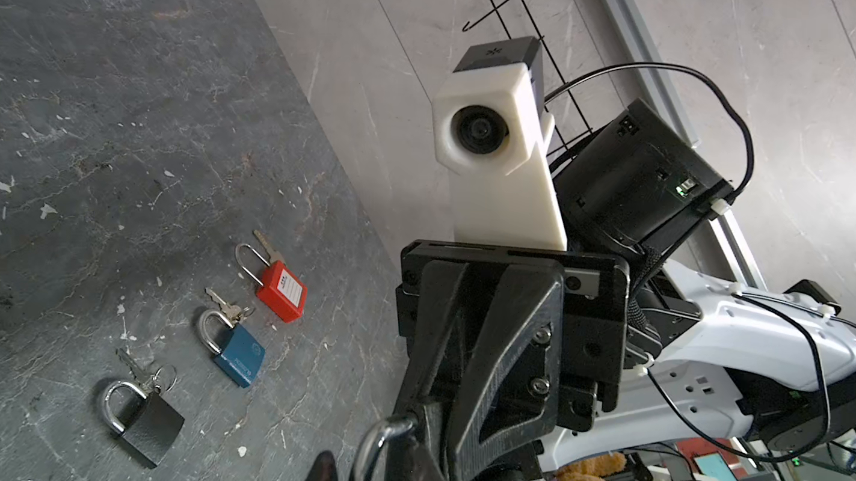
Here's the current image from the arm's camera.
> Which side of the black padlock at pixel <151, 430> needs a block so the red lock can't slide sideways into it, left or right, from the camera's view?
right
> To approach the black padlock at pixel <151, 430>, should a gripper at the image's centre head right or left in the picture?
left
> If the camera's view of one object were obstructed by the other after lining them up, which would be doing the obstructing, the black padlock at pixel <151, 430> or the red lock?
the black padlock
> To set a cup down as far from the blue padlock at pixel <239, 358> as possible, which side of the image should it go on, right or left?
right
